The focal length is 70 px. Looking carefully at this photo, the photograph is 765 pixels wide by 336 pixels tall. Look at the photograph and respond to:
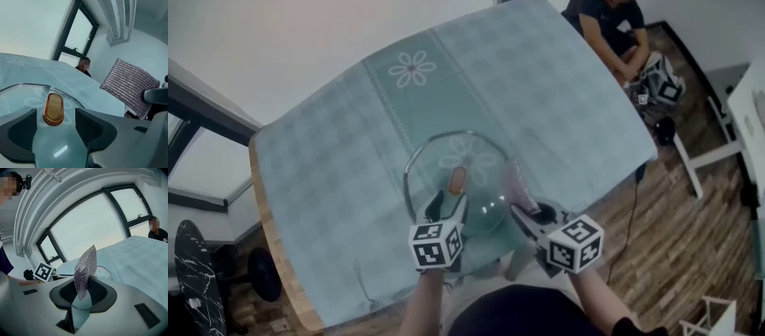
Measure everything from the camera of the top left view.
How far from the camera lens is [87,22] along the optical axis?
1.262m

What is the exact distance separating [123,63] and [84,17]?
61.54 inches

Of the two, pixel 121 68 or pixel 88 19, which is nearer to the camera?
pixel 121 68

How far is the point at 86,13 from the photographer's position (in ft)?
3.374

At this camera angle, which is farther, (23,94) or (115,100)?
(115,100)

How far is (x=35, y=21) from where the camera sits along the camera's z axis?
0.520m

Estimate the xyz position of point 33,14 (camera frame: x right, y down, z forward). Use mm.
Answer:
(-500, -795, 447)

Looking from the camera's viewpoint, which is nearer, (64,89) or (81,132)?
(81,132)

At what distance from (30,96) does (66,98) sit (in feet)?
0.450

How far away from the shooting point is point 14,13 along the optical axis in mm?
279

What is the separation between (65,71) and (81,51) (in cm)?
124.3

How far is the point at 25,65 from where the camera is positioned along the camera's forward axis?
0.306m

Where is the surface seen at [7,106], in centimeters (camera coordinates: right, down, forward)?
(-17.3, 6.4, 10.6)

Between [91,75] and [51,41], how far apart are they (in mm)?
1286

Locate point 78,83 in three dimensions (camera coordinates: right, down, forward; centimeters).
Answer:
(-3.4, -0.3, 48.4)

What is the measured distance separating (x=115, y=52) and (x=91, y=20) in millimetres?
1233

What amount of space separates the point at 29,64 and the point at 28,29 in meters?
0.597

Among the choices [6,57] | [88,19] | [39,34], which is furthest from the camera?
[88,19]

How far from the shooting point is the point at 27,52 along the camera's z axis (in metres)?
0.660

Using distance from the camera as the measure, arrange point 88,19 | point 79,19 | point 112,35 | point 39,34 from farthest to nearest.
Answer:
point 112,35, point 88,19, point 79,19, point 39,34

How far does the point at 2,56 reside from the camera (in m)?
0.236

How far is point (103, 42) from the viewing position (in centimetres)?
164.6

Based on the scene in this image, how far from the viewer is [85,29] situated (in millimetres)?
1320
